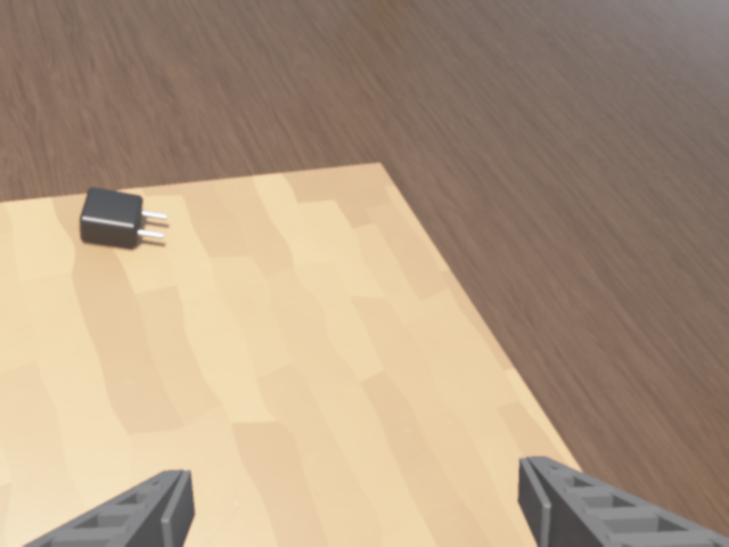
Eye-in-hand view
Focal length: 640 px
Input: Measure the straight-line distance from point column 662, row 149 to the plug at column 114, row 219. In m, please. Return JSON.
Output: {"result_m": 2.22}
Input: What is the distance between the camera and point column 575, row 234 (m)? Return JSON.
Output: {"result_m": 1.78}
Input: ok so the plug at column 114, row 219 and point column 396, row 31, which one is further away from the camera in this shot
Return JSON.
Output: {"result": "point column 396, row 31"}
Input: Which is closer to the camera if you compare point column 123, row 106 and point column 662, row 149? Return JSON.
Output: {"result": "point column 123, row 106"}
Input: What depth would a depth sensor at the camera report for point column 431, row 47 (m)? Return JSON.
Output: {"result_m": 2.21}
Input: Estimate how far from the lens point column 260, row 417 is. In m, please. Return JSON.
Output: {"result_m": 0.41}
Input: please estimate depth for point column 493, row 88
In m, please. Return JSON.
Output: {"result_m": 2.16}
Input: Tell me the distance between point column 431, row 47 and point column 493, row 88. In m, please. Return JSON.
Output: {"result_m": 0.26}
